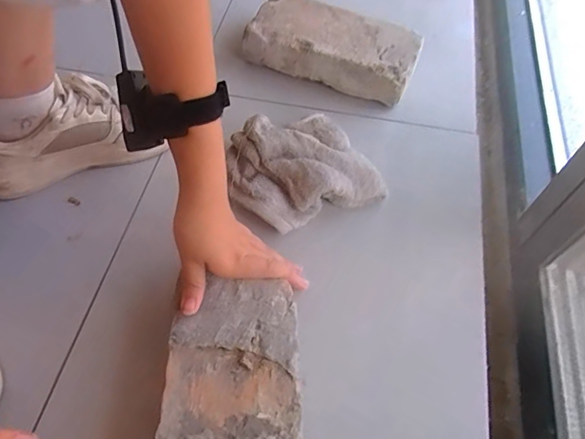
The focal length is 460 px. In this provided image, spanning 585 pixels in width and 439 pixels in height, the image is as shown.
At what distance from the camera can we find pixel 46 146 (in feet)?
1.657

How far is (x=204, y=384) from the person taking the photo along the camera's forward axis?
0.391 metres

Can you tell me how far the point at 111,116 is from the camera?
0.527 meters

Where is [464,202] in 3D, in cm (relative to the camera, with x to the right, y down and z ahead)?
(20.5, -2.1, 57.9)

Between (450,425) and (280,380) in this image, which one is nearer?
(280,380)

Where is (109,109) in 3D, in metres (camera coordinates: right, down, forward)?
(-0.218, -0.131, 0.527)

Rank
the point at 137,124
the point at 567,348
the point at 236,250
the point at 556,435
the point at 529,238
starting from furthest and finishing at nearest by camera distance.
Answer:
the point at 529,238
the point at 567,348
the point at 556,435
the point at 236,250
the point at 137,124

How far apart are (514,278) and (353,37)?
0.403 meters

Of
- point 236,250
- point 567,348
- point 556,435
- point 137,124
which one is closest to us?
point 137,124

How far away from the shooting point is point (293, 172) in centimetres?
53.9

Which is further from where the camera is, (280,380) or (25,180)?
(25,180)

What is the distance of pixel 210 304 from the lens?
0.428 meters

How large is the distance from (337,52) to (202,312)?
401 millimetres

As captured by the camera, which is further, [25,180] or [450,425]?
[25,180]

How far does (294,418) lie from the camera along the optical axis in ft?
1.256

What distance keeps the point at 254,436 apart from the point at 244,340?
0.255ft

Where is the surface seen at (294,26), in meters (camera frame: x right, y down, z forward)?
(0.002, -0.277, 0.659)

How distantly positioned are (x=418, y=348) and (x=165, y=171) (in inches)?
14.53

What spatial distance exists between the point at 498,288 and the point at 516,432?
19.5 cm

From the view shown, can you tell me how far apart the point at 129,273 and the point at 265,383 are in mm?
254

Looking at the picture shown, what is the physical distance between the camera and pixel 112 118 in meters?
0.528

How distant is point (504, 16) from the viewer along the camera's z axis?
3.247ft

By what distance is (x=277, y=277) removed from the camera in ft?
1.487
